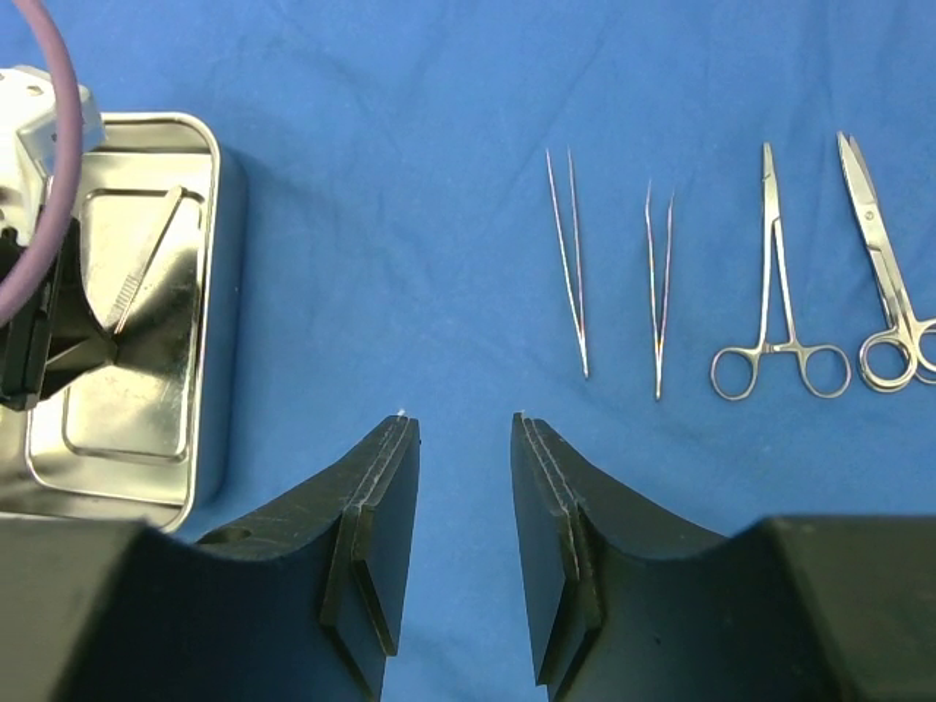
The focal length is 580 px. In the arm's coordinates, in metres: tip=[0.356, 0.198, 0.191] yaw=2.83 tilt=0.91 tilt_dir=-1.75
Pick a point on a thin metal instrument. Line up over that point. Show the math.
Thin metal instrument: pixel (576, 299)
Going straight down, the gripper lands at: (511, 391)
Gap right in the picture ≈ 0.037 m
Gap up in the picture ≈ 0.053 m
Picture right, in the arm's axes = (cos(yaw), sin(yaw)) = (cos(2.83), sin(2.83)) = (-0.952, 0.307)
Picture up, in the arm's axes = (-sin(yaw), cos(yaw)) = (-0.307, -0.952)
Move = gap right × picture right + gap up × picture up = 0.037 × (-0.952, 0.307) + 0.053 × (-0.307, -0.952) = (-0.051, -0.039) m
New position = tip + move = (0.356, 0.198) + (-0.051, -0.039) = (0.305, 0.159) m
Length of the move = √((-0.051)² + (-0.039)²) = 0.064 m
Lined up before the move (within 0.02 m)? 0.064 ≥ 0.02, so no
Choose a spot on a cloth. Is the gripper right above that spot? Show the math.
Cloth: pixel (391, 127)
Going straight down, the gripper lands at: (511, 391)
Gap right in the picture ≈ -0.072 m
Gap up in the picture ≈ 0.156 m
Picture right, in the arm's axes = (cos(yaw), sin(yaw)) = (cos(2.83), sin(2.83)) = (-0.952, 0.307)
Picture up, in the arm's axes = (-sin(yaw), cos(yaw)) = (-0.307, -0.952)
Move = gap right × picture right + gap up × picture up = -0.072 × (-0.952, 0.307) + 0.156 × (-0.307, -0.952) = (0.021, -0.171) m
New position = tip + move = (0.356, 0.198) + (0.021, -0.171) = (0.377, 0.027) m
Length of the move = √(0.021² + (-0.171)²) = 0.172 m
Lined up (within 0.02 m)? 0.172 ≥ 0.02, so no
